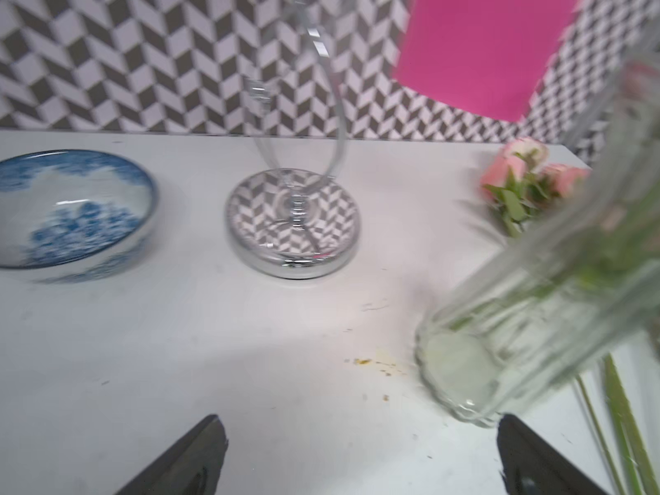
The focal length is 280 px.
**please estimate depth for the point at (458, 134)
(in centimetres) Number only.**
55.4

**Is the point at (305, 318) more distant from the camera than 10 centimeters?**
Yes

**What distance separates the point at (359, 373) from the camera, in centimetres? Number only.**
23.6

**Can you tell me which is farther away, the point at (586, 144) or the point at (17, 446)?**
point at (586, 144)

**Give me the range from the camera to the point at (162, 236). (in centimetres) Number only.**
27.9

